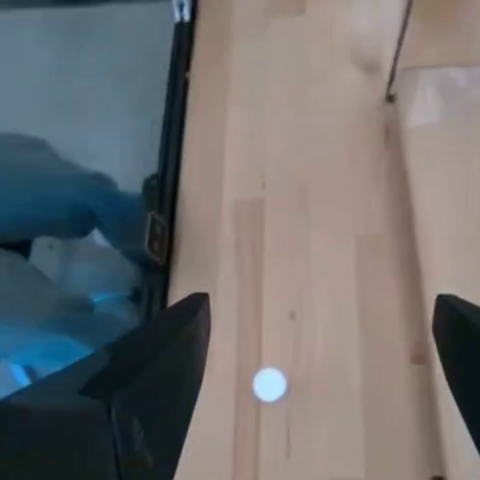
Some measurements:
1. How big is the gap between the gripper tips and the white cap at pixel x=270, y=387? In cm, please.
Approximately 29.9 cm
